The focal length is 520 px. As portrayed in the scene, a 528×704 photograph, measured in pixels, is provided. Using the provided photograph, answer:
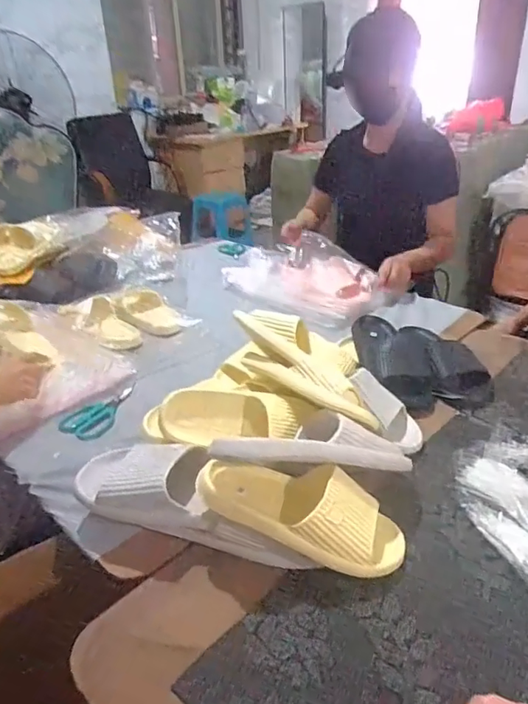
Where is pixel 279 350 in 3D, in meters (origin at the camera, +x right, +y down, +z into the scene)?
(0.022, -0.003, 0.735)

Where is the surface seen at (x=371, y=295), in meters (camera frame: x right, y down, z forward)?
(0.251, -0.132, 1.206)

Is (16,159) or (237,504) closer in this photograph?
(237,504)

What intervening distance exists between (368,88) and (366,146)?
0.14m

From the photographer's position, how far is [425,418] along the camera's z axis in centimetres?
82.6

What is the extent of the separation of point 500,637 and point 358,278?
0.90 m

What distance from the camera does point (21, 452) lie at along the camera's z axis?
79.1 cm

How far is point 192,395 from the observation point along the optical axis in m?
0.70

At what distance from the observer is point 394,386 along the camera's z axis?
86.7cm

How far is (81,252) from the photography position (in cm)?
143.3

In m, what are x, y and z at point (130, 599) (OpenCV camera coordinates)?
(-0.149, 0.278, 0.579)

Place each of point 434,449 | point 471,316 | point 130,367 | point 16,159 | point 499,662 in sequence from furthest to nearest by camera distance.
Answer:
point 16,159 > point 471,316 > point 130,367 > point 434,449 > point 499,662

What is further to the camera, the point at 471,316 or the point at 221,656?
the point at 471,316

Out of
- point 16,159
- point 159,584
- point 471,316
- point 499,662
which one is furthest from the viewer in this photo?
point 16,159

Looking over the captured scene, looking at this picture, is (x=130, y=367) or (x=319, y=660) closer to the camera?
(x=319, y=660)

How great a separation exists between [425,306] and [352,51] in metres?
0.66

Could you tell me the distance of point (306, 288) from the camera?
1286mm

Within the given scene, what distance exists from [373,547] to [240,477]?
17.3 cm

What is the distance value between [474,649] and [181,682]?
0.956ft

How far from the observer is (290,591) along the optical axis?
57.2 centimetres

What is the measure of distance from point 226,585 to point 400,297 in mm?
849

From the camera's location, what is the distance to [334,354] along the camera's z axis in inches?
35.02

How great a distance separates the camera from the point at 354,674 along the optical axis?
500 mm
